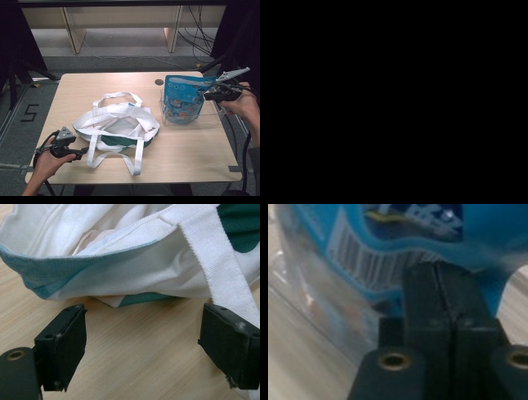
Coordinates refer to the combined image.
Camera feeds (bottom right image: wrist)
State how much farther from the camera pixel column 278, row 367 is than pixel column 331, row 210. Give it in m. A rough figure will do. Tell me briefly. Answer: Pixel column 278, row 367 is farther by 0.14 m.
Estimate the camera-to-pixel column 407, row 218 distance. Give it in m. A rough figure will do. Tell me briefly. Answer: About 0.10 m from the camera.
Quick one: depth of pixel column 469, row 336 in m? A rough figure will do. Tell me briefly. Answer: Roughly 0.08 m from the viewpoint.
